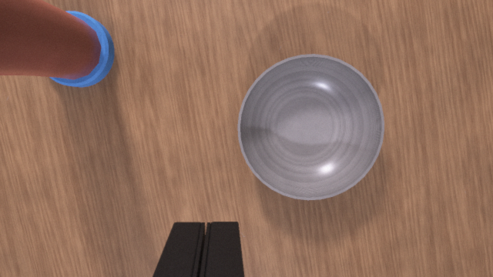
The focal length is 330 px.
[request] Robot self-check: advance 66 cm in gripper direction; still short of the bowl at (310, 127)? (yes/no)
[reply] no
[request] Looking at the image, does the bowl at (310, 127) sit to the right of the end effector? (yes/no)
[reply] yes
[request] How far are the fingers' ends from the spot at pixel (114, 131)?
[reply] 35.3 cm
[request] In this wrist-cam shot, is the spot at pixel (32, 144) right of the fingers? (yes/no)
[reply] no
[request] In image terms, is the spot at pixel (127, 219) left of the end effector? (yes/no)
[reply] yes
